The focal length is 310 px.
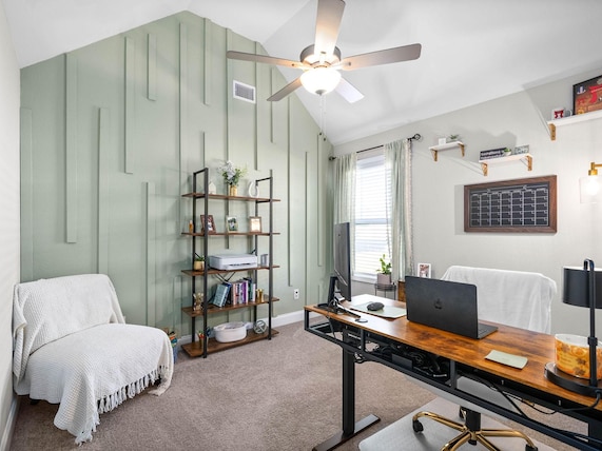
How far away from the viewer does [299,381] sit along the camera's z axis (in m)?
2.70

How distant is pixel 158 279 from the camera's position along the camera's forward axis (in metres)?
3.29

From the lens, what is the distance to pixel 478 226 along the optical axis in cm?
329

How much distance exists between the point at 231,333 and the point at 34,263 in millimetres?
1967

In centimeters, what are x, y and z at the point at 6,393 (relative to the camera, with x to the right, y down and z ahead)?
(-181, 103, 184)

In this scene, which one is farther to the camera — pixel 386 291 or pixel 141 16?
pixel 386 291

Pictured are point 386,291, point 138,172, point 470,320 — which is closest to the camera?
point 470,320

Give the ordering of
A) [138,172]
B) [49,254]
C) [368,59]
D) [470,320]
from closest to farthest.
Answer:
1. [470,320]
2. [368,59]
3. [49,254]
4. [138,172]

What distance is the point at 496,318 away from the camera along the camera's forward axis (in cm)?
197

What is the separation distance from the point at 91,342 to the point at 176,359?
1098 millimetres

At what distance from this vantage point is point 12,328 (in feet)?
6.78

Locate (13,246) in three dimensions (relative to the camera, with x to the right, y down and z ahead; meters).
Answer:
(-2.08, 0.15, 2.16)

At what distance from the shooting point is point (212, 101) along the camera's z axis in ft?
12.1

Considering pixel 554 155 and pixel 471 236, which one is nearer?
pixel 554 155

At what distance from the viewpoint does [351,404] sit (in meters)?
2.01

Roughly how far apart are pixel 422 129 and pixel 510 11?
4.58 feet

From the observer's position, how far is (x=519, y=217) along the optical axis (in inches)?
119

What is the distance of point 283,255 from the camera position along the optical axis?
4.31 metres

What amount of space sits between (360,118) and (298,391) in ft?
11.3

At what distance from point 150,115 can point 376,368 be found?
11.4 ft

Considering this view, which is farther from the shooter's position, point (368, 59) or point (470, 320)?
point (368, 59)

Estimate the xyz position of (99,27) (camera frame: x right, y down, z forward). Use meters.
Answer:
(-1.80, -1.77, 2.70)

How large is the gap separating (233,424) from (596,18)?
3.99 m
